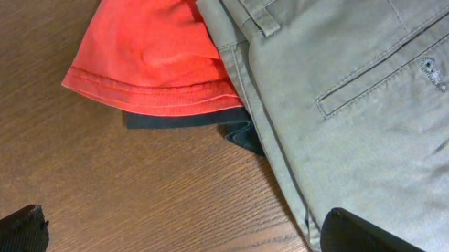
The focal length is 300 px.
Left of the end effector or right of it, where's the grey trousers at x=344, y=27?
Right.
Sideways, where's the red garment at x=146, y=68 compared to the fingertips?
Left 2.8 cm.
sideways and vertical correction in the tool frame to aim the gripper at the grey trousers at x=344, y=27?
Right 10.0 cm / up 4.4 cm.
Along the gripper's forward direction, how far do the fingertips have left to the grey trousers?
About 12.0 cm.
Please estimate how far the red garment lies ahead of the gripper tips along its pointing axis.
About 14.0 cm.
